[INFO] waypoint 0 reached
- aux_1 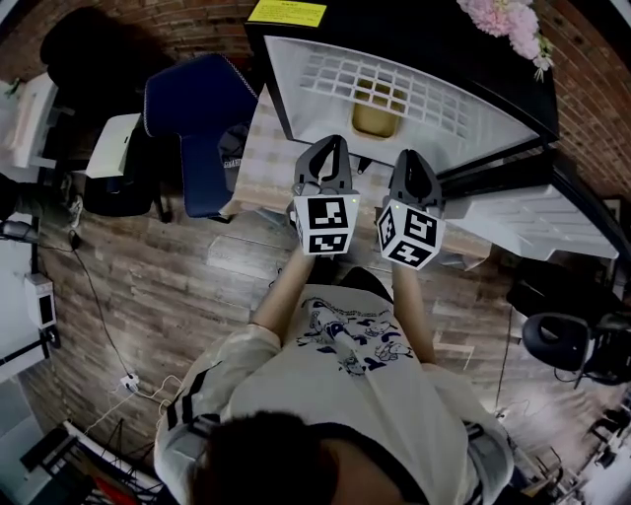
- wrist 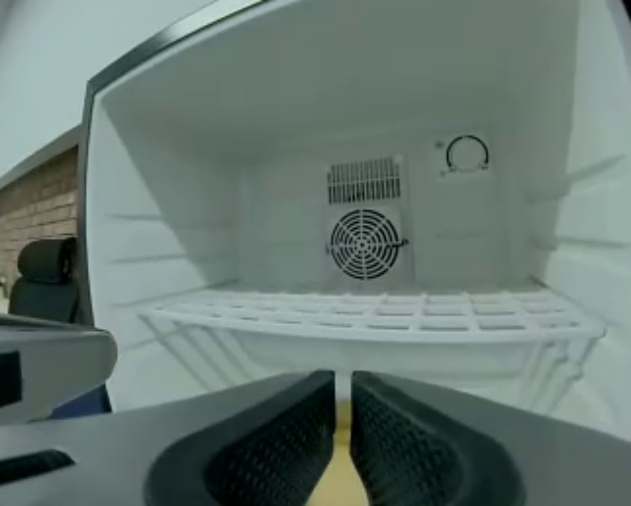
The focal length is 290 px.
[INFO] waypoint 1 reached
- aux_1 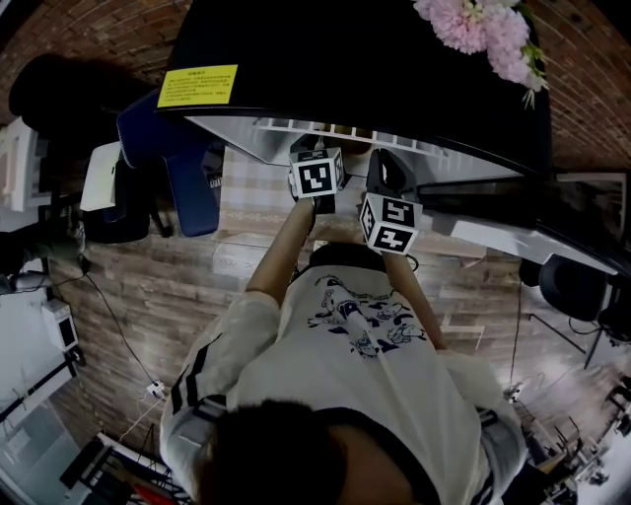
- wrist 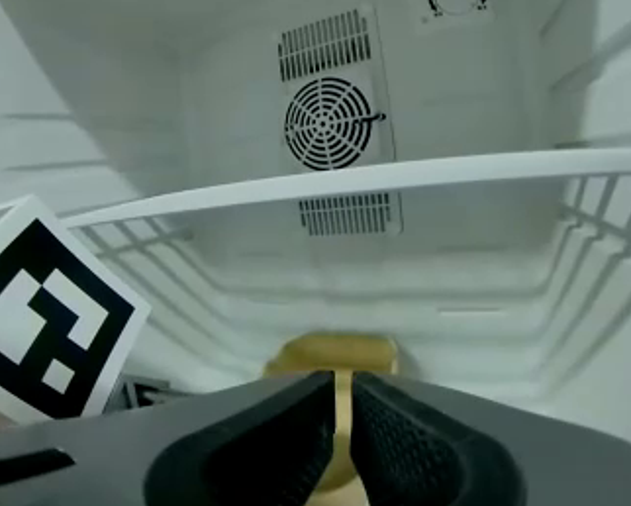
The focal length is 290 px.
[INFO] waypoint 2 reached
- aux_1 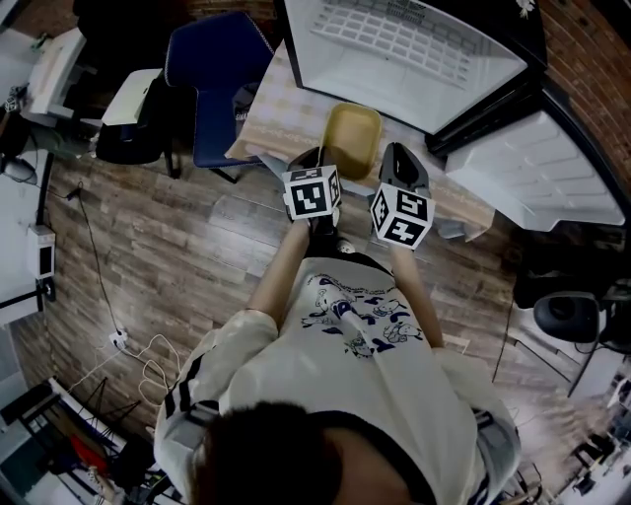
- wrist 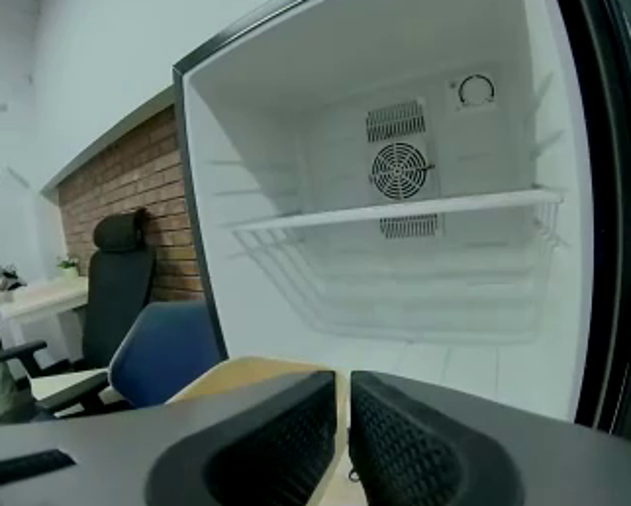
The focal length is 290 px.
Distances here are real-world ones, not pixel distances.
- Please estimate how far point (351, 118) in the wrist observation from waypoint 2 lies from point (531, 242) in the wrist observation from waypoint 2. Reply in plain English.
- Close to 32.1 cm.
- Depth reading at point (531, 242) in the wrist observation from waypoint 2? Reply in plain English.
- Estimated at 32.7 cm.
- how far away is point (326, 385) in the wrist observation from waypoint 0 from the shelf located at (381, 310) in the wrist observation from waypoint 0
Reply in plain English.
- The distance is about 12.4 cm.
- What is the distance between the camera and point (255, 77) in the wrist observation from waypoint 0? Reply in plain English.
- I'd estimate 21.4 cm.
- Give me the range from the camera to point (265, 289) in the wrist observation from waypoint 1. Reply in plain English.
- Around 33.8 cm.
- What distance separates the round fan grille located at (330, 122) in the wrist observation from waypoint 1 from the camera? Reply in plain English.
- Roughly 24.0 cm.
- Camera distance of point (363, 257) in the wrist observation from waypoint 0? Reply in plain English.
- It's about 34.4 cm away.
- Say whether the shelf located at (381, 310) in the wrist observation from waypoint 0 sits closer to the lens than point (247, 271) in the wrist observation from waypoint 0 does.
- Yep
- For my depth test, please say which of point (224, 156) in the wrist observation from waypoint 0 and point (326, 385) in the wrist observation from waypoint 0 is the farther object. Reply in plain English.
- Point (224, 156) in the wrist observation from waypoint 0 is the more distant one.
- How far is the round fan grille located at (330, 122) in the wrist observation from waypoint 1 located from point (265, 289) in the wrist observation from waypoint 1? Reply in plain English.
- The distance is about 19.5 cm.
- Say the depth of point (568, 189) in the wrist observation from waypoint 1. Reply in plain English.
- It's about 14.7 cm away.
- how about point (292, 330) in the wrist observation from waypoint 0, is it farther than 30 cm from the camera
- Nope
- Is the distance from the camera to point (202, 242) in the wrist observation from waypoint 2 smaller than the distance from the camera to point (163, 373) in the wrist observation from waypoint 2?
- Yep
